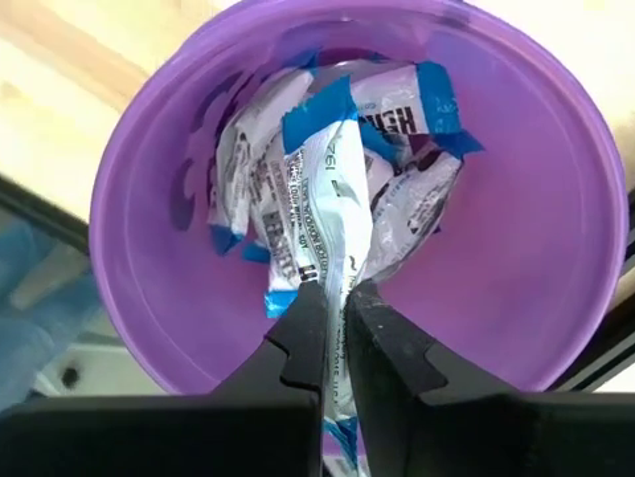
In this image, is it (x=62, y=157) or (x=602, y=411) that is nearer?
(x=602, y=411)

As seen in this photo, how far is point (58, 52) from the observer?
0.671ft

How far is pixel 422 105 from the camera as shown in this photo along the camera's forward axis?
0.160 m

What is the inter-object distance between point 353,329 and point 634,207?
0.668 feet

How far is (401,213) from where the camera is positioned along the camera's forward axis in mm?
186

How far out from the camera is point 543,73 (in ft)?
0.313

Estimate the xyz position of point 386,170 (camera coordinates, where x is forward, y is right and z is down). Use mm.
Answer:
(184, 29, -29)

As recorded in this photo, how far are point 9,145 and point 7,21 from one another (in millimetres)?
63

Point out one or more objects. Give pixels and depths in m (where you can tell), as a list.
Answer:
- blue-and-white candy [328,199]: 0.105 m
- purple basket [507,212]

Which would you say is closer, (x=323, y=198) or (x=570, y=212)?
(x=323, y=198)

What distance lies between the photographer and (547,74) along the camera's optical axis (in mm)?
95

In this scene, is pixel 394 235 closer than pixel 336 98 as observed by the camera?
No

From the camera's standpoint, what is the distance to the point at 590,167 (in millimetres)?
114

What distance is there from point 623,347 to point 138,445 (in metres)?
0.282

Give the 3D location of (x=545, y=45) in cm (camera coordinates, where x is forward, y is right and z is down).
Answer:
(19.7, 10.3, -8.7)

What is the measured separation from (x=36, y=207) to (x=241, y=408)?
0.263 metres

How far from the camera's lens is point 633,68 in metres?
0.198

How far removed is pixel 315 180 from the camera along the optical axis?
0.349 ft
